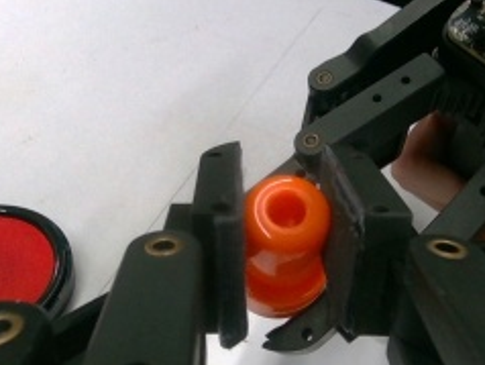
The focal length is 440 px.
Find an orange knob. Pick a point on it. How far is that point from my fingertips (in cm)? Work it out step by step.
Where the fingertips would meet: pixel (270, 205), depth ≈ 10.8 cm
Orange knob: pixel (288, 219), depth ≈ 10.3 cm
Forward = object depth - fingertip depth = 10.3 - 10.8 = -0.5 cm
Right of the fingertips ≈ 0.4 cm
Down from the fingertips ≈ 0.3 cm
Straight-line distance = √(forward² + right² + down²) = √((-0.5)² + 0.4² + 0.3²) = 0.7 cm
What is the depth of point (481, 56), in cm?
12.1
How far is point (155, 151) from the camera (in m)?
0.250
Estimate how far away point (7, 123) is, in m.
0.243
